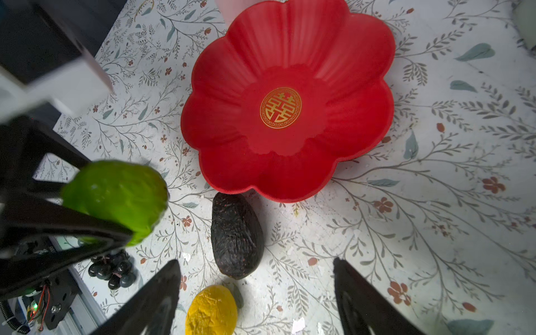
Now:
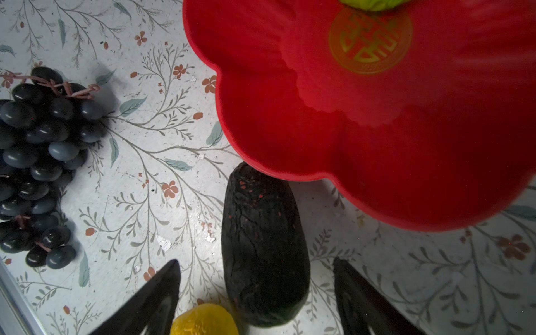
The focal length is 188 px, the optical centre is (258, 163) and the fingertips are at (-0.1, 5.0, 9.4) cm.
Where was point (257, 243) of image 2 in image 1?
[224, 229]
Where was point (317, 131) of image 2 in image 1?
[258, 165]
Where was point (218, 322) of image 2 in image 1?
[218, 290]
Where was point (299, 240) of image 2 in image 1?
[247, 223]
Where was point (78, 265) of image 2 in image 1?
[137, 285]
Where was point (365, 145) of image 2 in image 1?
[285, 166]
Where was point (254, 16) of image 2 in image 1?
[218, 114]
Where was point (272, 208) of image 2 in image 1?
[231, 209]
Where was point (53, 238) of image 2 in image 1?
[122, 267]
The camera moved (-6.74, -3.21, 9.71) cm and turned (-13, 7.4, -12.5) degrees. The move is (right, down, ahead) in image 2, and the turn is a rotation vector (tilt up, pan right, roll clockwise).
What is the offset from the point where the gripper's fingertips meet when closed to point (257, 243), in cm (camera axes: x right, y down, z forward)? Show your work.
In image 1: (224, 229)
Lens distortion: small
With the camera's turn undone = (224, 229) rotated by (13, -7.4, 12.5) degrees = (192, 174)
Shift in y = 174 - 243 = -69 px
Pixels from centre = 174 - 163 = 11 px
Depth = (focal length * move down - pixels from centre * move ahead) / shift = (188 * (-3.21) - 11 * 9.71) / (-69) = (-603.48 - 106.81) / (-69) = -710.29 / (-69) = 10.3 cm
Right of the camera: about -0.1 cm
Down from the camera: about 4.1 cm
From the fingertips = (right, down, depth) - fingertips = (-0.1, 4.1, 10.3) - (-0.1, 5.0, 9.4) = (0.0, -0.9, 0.9) cm
Is that point where the fingertips would close? maybe
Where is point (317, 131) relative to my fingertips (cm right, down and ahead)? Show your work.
In image 1: (258, 165)
Lens distortion: small
With the camera's turn undone = (258, 165) rotated by (13, -7.4, 12.5) degrees = (238, 119)
Shift in x = 238 - 317 = -79 px
Pixels from centre = 238 - 258 = -20 px
Depth = (focal length * move right - pixels from centre * move ahead) / shift = (188 * (-6.74) - (-20) * 9.71) / (-79) = (-1267.12 - (-194.2)) / (-79) = -1072.92 / (-79) = 13.6 cm
Right of the camera = (x - centre x) * depth / focal length = (317 - 258) * 13.6 / 188 = 4.3 cm
Down from the camera = (y - centre y) * depth / focal length = (131 - 163) * 13.6 / 188 = -2.3 cm
From the fingertips = (right, down, depth) - fingertips = (4.3, -2.3, 13.6) - (-0.1, 5.0, 9.4) = (4.4, -7.3, 4.2) cm
Is that point where the fingertips would close? no
